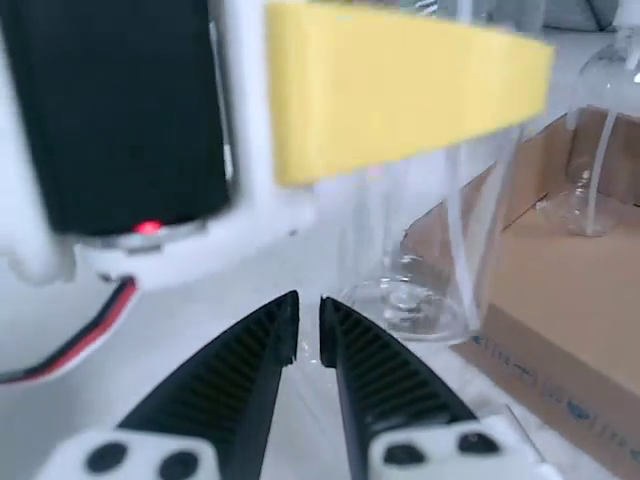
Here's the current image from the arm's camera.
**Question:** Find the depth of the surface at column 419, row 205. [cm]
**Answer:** 30.4 centimetres

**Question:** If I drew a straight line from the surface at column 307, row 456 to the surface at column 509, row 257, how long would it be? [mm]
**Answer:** 152 millimetres

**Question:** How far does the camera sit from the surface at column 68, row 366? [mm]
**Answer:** 252 millimetres

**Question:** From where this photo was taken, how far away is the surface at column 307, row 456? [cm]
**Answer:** 19.7 centimetres

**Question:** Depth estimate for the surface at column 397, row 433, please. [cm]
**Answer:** 7.9 centimetres

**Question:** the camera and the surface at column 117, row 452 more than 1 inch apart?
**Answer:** yes

